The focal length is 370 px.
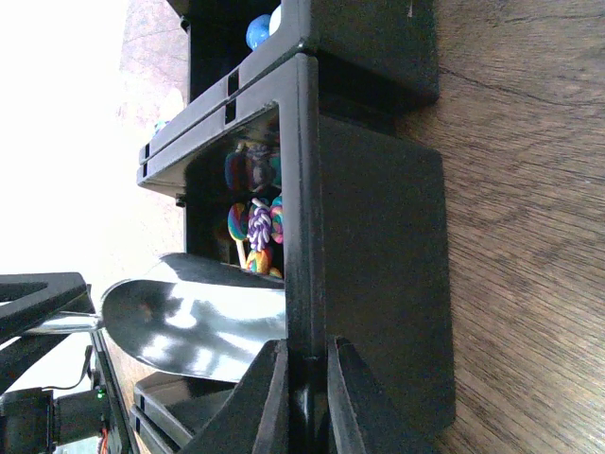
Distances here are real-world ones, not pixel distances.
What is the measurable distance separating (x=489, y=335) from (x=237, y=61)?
0.229 meters

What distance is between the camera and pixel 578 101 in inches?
4.32

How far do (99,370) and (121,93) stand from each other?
17.43 inches

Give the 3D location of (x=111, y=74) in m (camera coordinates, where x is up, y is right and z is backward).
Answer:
(0.272, -0.338, -0.651)

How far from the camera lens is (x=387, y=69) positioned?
116mm

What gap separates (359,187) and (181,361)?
0.369ft

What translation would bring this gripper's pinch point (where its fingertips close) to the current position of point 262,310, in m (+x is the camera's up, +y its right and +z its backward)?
(0.000, -0.017, -0.055)

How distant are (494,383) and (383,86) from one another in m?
0.107

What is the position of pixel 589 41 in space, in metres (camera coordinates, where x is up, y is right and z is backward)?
(0.055, 0.085, -0.108)

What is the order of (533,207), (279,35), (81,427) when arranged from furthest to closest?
(81,427) → (533,207) → (279,35)

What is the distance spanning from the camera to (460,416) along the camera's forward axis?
133mm

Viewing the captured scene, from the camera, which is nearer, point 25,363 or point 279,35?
point 279,35

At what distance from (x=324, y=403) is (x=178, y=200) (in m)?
0.177

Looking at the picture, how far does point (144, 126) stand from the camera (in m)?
0.475

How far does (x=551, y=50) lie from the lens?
0.116 meters

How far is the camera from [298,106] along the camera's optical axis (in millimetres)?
90

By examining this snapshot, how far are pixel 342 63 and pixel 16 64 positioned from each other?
694mm

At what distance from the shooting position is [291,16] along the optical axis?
0.307 ft

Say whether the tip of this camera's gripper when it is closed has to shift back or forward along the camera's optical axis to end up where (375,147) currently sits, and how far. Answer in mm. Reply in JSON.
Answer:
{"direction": "forward", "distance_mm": 17}

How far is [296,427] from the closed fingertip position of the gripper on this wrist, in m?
0.016

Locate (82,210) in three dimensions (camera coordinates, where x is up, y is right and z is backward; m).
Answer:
(0.032, -0.420, -0.704)

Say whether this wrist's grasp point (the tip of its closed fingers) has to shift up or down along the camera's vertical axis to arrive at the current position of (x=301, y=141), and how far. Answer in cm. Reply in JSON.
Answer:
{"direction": "up", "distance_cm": 5.5}

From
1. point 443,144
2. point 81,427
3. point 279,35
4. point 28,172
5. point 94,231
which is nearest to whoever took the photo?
point 279,35

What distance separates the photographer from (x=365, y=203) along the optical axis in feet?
0.354

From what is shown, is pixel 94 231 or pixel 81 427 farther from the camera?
pixel 94 231

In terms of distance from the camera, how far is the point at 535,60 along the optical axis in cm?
11.9

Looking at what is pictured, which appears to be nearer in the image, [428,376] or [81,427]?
[428,376]
